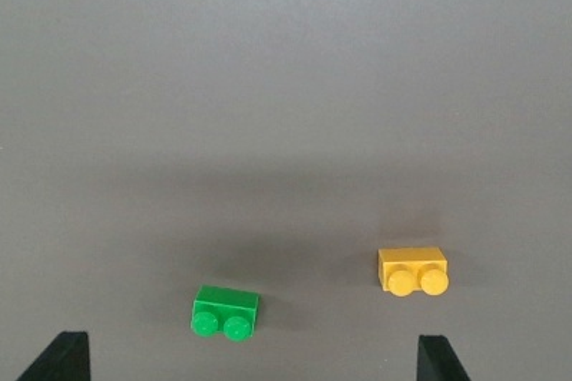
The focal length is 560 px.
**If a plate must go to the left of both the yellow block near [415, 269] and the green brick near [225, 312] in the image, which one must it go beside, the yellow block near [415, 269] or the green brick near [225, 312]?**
The green brick.

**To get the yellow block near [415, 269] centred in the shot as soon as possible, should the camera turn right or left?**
Right.

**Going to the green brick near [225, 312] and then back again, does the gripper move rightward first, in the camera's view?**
No.

